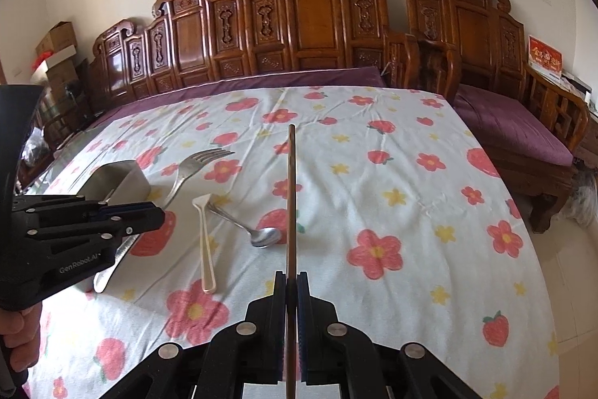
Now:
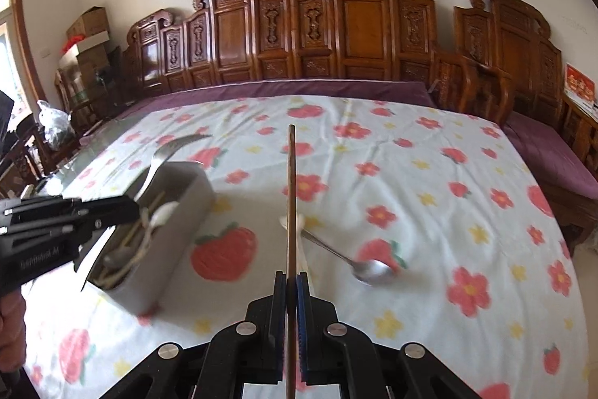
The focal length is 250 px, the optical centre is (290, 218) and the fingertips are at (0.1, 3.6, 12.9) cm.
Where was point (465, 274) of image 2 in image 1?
[371, 237]
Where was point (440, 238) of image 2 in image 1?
[346, 203]
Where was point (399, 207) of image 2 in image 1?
[307, 179]
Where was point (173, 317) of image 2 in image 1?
[109, 289]
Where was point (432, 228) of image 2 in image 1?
[338, 195]
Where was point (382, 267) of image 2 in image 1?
[268, 231]
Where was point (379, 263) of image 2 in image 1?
[271, 229]
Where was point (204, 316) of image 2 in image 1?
[130, 285]
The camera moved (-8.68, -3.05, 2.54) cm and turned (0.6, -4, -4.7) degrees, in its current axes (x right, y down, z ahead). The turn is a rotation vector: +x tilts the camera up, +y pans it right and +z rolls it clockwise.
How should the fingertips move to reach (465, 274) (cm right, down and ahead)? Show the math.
In image 1: (371, 237)
Lens distortion: too large to triangulate
Depth by eye ≈ 21.1 cm
Right of the camera ≈ 18.4 cm
Down from the camera ≈ 5.9 cm
From the fingertips = (right, down, depth) − fingertips = (18.4, 5.9, 21.1) − (0.1, 3.6, 12.9) = (18.3, 2.3, 8.2) cm
Would closing now pinch that exact spot? no
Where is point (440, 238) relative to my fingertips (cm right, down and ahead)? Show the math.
In image 1: (346, 203)
Lens distortion: too large to triangulate
Depth by eye ≈ 24.8 cm
Right of the camera ≈ 17.1 cm
Down from the camera ≈ 2.2 cm
From the fingertips = (right, down, depth) − fingertips = (17.1, 2.2, 24.8) − (0.1, 3.6, 12.9) = (17.0, -1.4, 11.9) cm
Would closing now pinch that exact spot? no
